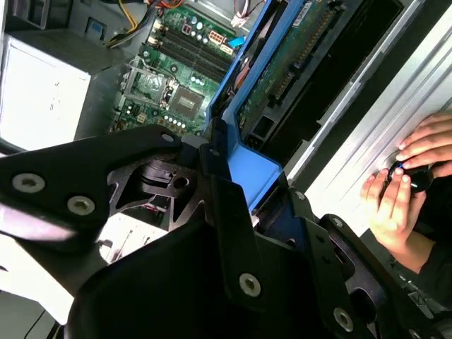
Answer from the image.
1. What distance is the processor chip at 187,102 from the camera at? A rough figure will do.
43 centimeters
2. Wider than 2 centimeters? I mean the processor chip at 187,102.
yes
